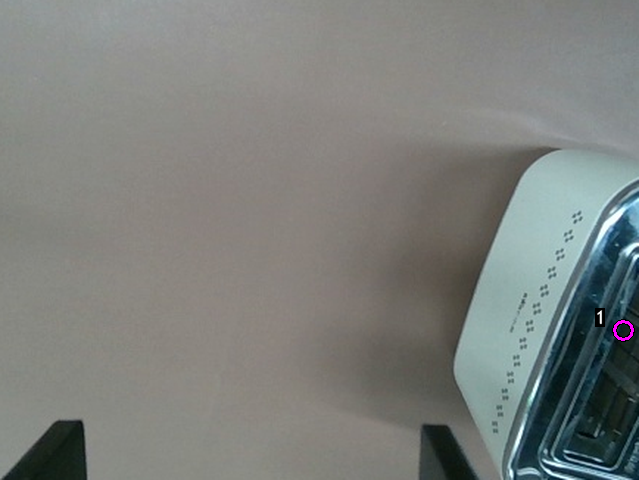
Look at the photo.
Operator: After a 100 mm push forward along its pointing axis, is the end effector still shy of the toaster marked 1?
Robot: yes
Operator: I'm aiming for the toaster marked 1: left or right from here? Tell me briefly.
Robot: Confirmed: right.
